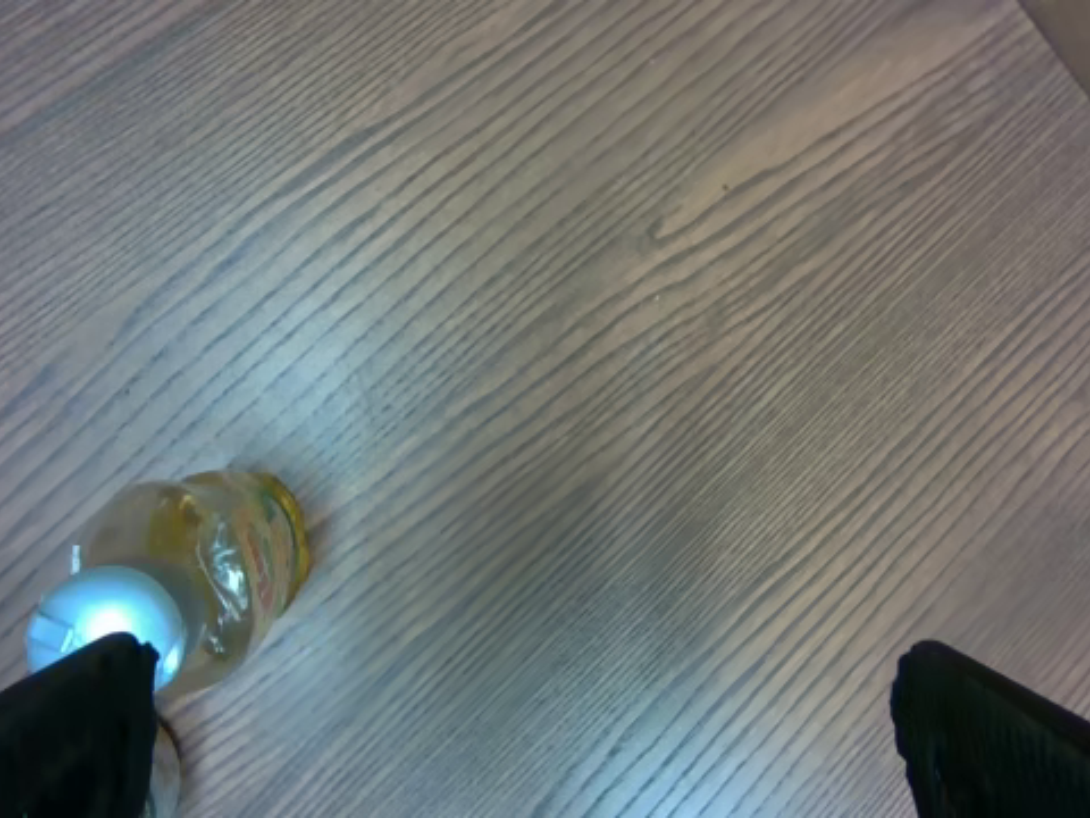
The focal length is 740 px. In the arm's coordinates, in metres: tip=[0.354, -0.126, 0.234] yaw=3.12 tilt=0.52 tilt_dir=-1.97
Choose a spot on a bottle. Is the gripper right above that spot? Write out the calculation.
Bottle: at (189, 555)
Spot straight below the gripper: (433, 511)
Offset right in the picture ≈ -0.070 m
Offset up in the picture ≈ 0.000 m
Picture right, in the arm's axes = (cos(yaw), sin(yaw)) = (cos(3.12), sin(3.12)) = (-1.000, 0.022)
Picture up, in the arm's axes = (-sin(yaw), cos(yaw)) = (-0.022, -1.000)
Move = offset right × picture right + offset up × picture up = -0.070 × (-1.000, 0.022) + 0.000 × (-0.022, -1.000) = (0.070, -0.002) m
New position = tip + move = (0.354, -0.126) + (0.070, -0.002) = (0.424, -0.128) m
Length of the move = √(0.070² + (-0.002)²) = 0.070 m
Lined up (within 0.02 m)? 0.070 ≥ 0.02, so no
